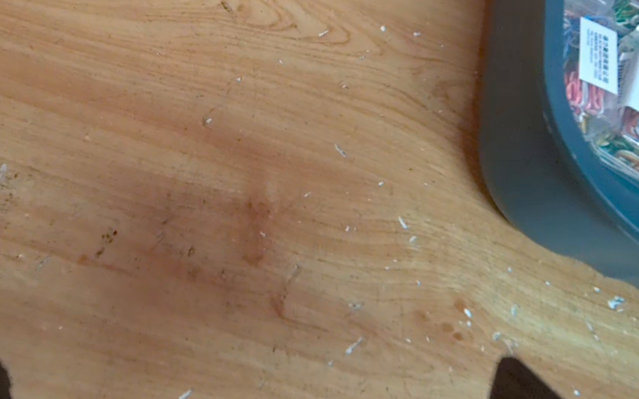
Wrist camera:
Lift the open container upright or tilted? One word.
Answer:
Upright
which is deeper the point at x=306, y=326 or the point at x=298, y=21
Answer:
point at x=298, y=21
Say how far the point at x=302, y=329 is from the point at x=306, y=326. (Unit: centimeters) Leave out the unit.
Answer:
0.2
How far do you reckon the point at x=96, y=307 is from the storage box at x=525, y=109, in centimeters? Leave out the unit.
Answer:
17.1
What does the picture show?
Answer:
A wooden surface scattered with small pale scraps and dark stains, with a dark grey-blue container holding colourful paper clips in clear packaging at the upper right.
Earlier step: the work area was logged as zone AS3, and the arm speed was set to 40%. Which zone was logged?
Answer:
The work area was logged as zone AS3.
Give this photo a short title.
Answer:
Container on a littered wooden tabletop
